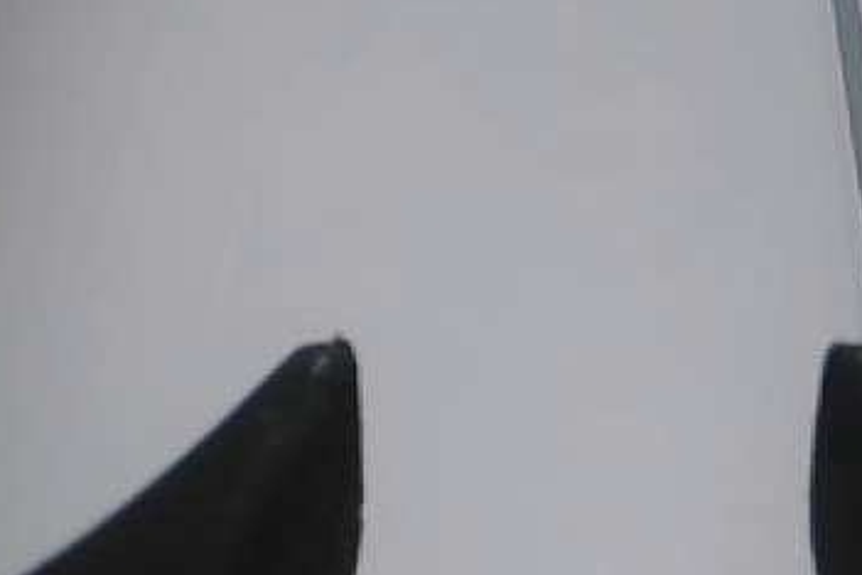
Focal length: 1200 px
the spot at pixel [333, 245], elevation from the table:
0.000 m
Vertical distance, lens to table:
0.330 m
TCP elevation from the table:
0.217 m
